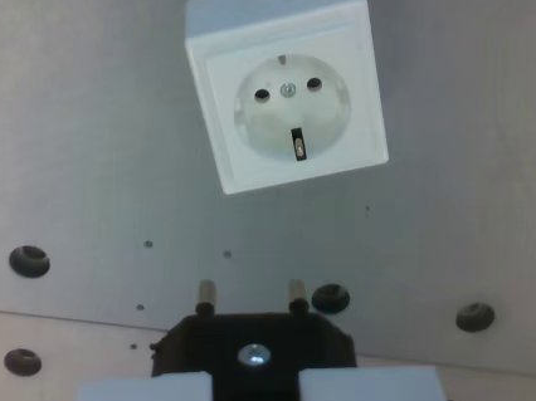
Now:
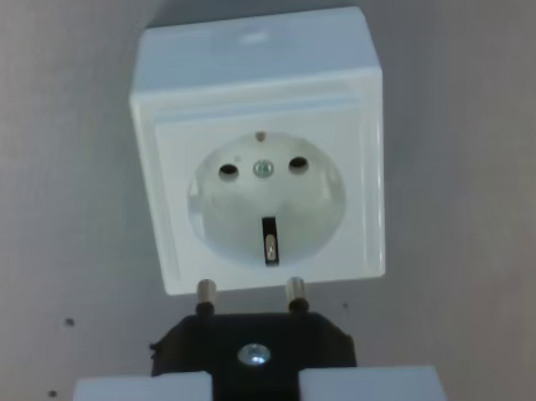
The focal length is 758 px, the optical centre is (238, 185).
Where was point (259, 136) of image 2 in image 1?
[281, 59]
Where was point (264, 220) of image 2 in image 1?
[293, 130]
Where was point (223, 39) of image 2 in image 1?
out of view
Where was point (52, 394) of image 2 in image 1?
[140, 307]
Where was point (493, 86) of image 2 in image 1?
[463, 12]
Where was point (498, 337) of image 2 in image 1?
[496, 224]
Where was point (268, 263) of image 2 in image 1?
[299, 159]
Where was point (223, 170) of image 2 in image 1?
[258, 94]
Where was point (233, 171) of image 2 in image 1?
[265, 95]
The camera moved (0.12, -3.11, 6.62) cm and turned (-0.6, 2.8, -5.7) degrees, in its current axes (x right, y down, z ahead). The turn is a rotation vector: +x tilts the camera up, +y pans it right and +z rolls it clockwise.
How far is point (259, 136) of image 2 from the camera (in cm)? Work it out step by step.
In image 1: (281, 59)
Lens distortion: small
Without the rotation = (281, 59) rotated by (0.6, -2.8, 5.7) degrees = (257, 54)
Shift in y = 54 - 136 = -82 px
Pixels from centre = 54 - 185 = -131 px
Depth = (focal length · move down - pixels from centre · move ahead) / shift = (758 · (-3.11) - (-131) · 6.62) / (-82) = (-2357.38 - (-867.22)) / (-82) = -1490.16 / (-82) = 18.2 cm
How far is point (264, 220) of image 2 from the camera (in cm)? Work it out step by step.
In image 1: (293, 130)
Lens distortion: small
Without the rotation = (293, 130) rotated by (0.6, -2.8, 5.7) degrees = (262, 126)
Shift in y = 126 - 220 = -94 px
Pixels from centre = 126 - 185 = -59 px
Depth = (focal length · move down - pixels from centre · move ahead) / shift = (758 · (-3.11) - (-59) · 6.62) / (-94) = (-2357.38 - (-390.58)) / (-94) = -1966.8 / (-94) = 20.9 cm
